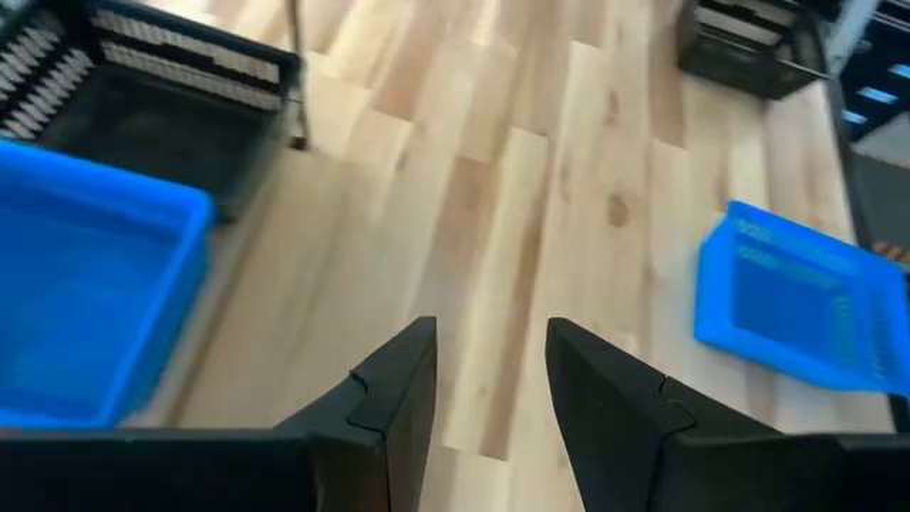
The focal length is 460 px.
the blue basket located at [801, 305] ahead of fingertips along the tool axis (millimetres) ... 272
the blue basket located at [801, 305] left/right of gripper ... right
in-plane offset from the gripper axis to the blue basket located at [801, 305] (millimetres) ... right: 294, then down: 120
